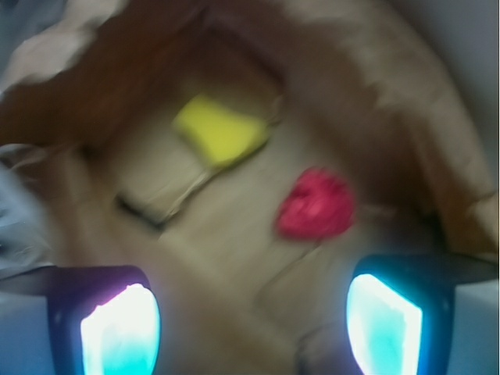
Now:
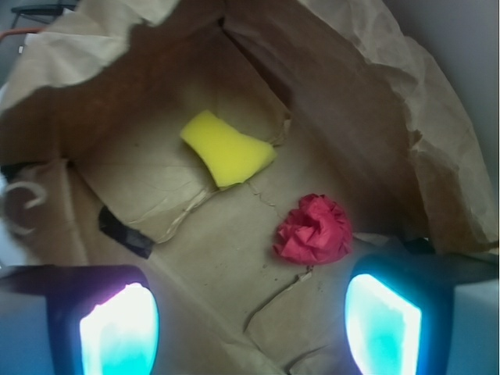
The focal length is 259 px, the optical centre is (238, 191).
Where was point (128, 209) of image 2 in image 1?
[142, 190]
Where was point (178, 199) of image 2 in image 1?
[186, 179]
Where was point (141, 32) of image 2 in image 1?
moved
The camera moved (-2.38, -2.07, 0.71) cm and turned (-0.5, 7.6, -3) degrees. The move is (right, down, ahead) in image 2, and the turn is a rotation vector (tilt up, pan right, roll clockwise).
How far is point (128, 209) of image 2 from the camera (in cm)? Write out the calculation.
Same point in image 1: (142, 190)
Lens distortion: small
Without the rotation = (142, 190) rotated by (0.5, -7.6, 3) degrees = (101, 181)
Shift in y = 181 − 209 = -28 px
Pixels from centre = 181 − 191 = -10 px
Depth = (focal length × move down − pixels from centre × move ahead) / shift = (259 × (-2.07) − (-10) × 0.71) / (-28) = (-536.13 − (-7.1)) / (-28) = -529.03 / (-28) = 18.9 cm
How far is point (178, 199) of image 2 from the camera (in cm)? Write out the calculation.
Same point in image 1: (186, 179)
Lens distortion: small
Without the rotation = (186, 179) rotated by (0.5, -7.6, 3) degrees = (150, 173)
Shift in x = 150 − 178 = -28 px
Pixels from centre = 150 − 238 = -88 px
Depth = (focal length × move right − pixels from centre × move ahead) / shift = (259 × (-2.38) − (-88) × 0.71) / (-28) = (-616.42 − (-62.48)) / (-28) = -553.94 / (-28) = 19.8 cm
